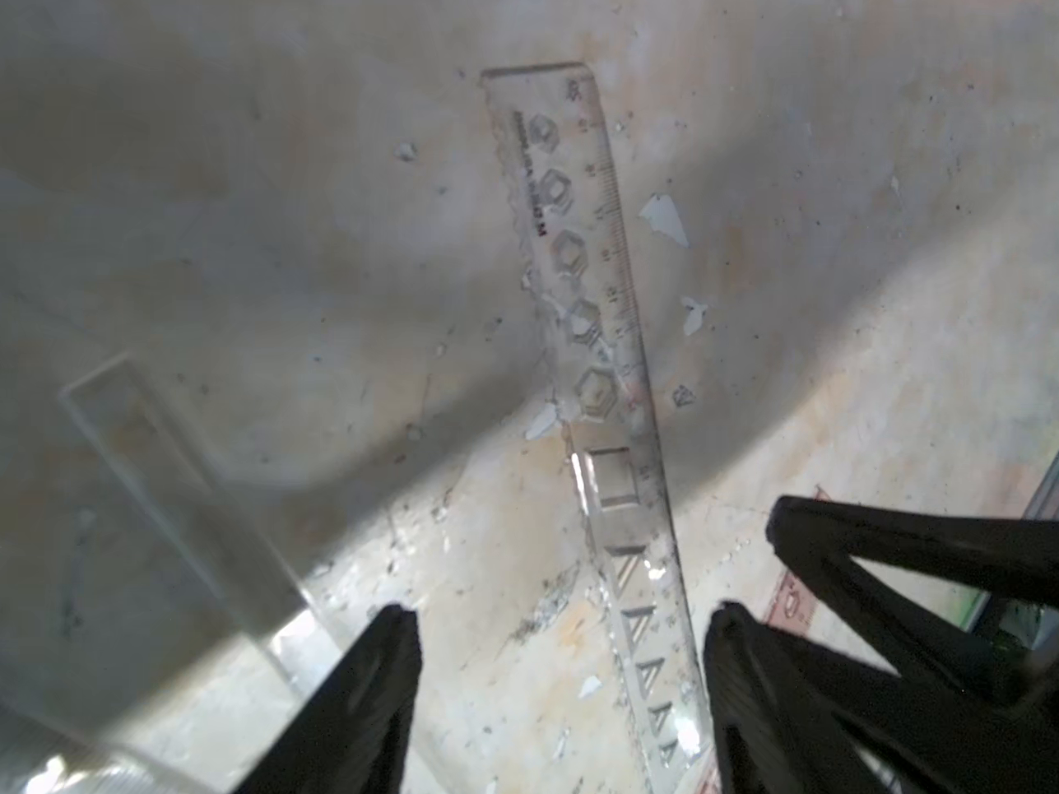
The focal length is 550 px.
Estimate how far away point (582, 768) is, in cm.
15.8
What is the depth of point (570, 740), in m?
0.15
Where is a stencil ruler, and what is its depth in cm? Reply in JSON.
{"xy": [550, 131], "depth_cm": 13.4}
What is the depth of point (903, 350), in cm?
26.3
